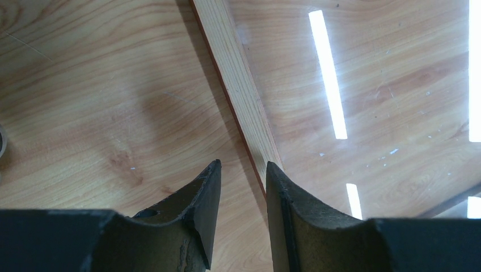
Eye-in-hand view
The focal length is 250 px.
**Question:** How much further along its pointing direction must the tool tip go to reach the level of the point at <238, 85> in centimetres?
**Answer:** I'd say 4.4 cm.

**Question:** How far to the left or right of where the gripper is pointing is the point at <238, 85> in centimetres?
**Answer:** Best guess: 0.3 cm left.

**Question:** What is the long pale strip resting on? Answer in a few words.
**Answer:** A wood-grain surface

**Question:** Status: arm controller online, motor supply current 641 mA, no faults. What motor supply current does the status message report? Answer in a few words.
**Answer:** 641 mA

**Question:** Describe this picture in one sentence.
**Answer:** Two dark gripper fingers reach toward a long, light wooden strip lying across a wood-grain surface with bright reflections on it.

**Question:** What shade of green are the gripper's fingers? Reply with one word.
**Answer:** Black

